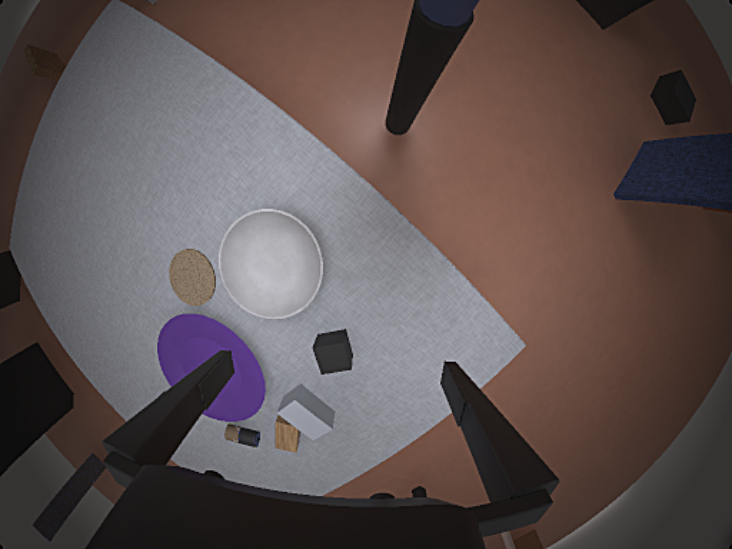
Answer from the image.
- farther target (the battery seen at (242, 435), the block seen at (333, 352)): The battery
- the point at (604, 339) vs the plate seen at (199, 345) depth delta: 71.0 cm
- the block seen at (333, 352) → the battery seen at (242, 435) length: 26.9 cm
- depth of the point at (355, 278): 37.8 cm
- the bowl seen at (270, 263) distance from lens: 36.9 cm
- camera depth of the coaster seen at (192, 276): 37.3 cm
- range to the point at (309, 42): 81.2 cm
- distance from camera to the point at (348, 236): 36.5 cm
